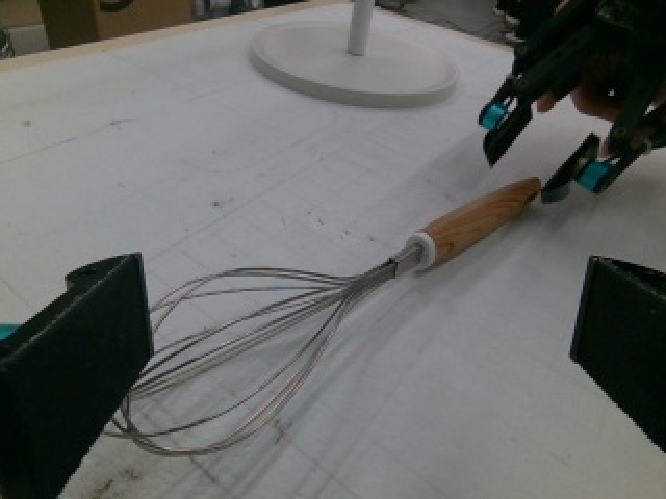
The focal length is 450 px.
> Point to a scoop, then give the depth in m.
Not in view
> How far into the scene is the spot at pixel (338, 433), counting from the camera (m)? Just the number.
0.161
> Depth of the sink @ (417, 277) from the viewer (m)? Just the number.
No sink in view
